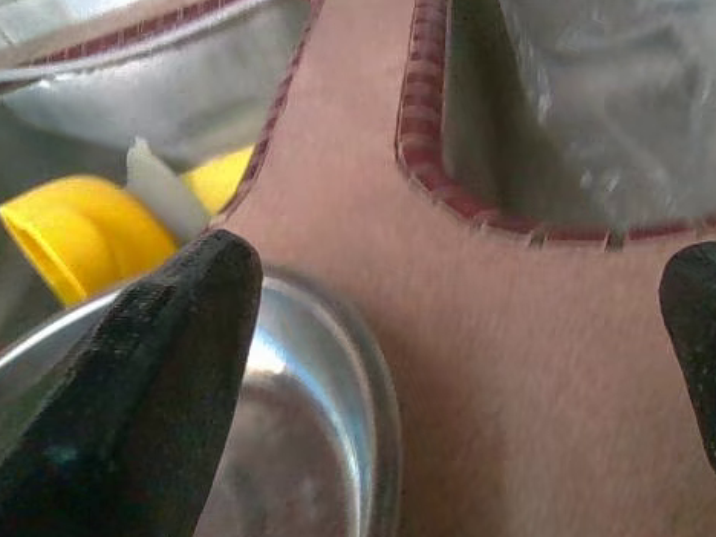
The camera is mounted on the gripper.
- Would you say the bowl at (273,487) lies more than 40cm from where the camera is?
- no
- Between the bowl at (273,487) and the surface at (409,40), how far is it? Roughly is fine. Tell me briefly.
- The distance of the surface at (409,40) from the bowl at (273,487) is about 22cm.
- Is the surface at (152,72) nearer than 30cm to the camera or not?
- no
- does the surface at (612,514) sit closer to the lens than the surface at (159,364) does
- no
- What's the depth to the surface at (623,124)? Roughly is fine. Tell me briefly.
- From the viewpoint of this photo, the surface at (623,124) is 36cm away.
